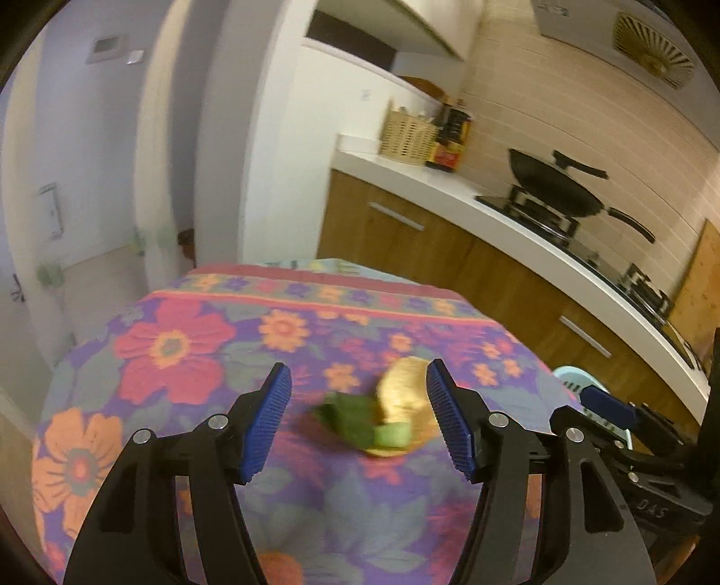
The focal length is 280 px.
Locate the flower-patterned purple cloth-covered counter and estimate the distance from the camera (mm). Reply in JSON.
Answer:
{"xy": [189, 351], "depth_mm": 216}

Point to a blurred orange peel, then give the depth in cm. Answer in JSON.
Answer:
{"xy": [405, 396], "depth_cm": 20.5}

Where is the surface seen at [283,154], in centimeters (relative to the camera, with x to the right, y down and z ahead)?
(-16.5, -30.7, 52.1)

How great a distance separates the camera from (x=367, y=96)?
22.82 inches

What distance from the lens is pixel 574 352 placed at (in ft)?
1.401

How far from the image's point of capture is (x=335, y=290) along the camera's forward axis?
1.112 feet

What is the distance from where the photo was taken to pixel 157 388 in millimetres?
178

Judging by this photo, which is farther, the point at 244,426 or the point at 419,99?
the point at 419,99

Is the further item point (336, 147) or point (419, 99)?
point (419, 99)

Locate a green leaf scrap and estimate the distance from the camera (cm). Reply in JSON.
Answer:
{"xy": [346, 416], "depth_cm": 17.5}

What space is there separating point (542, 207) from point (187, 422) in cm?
84.1

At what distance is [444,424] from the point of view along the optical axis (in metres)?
0.091

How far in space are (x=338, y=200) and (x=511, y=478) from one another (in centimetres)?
71.0

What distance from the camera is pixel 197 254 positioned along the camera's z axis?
81.9 centimetres

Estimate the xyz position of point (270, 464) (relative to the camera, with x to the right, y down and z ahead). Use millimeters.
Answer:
(-63, 117, 163)

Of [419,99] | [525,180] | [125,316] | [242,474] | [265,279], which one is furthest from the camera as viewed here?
[419,99]

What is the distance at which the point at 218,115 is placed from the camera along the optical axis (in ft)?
1.613

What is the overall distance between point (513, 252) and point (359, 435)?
435mm

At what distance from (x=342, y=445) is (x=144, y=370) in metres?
0.184

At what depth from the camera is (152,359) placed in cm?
19.6
